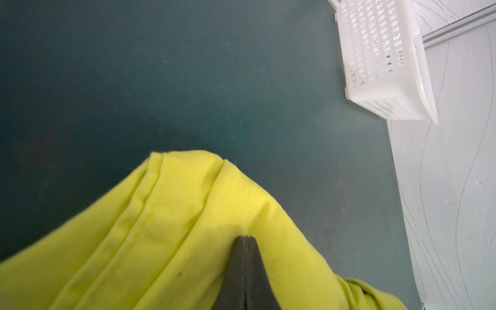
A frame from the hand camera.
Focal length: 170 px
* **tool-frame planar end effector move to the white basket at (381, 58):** Right 216 mm, then up 86 mm.
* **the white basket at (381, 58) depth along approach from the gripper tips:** 245 mm.
